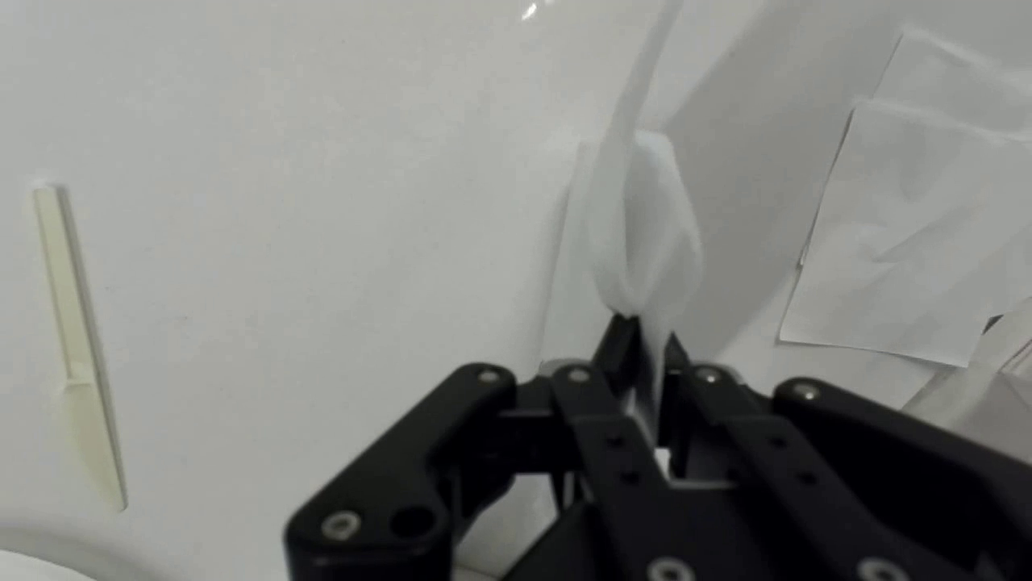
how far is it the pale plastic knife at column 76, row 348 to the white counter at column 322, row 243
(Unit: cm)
11.0 cm
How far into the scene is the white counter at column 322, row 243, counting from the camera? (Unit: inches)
10.1 in
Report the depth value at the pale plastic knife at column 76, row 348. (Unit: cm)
24.8 cm
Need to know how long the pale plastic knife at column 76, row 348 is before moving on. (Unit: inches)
5.7 in
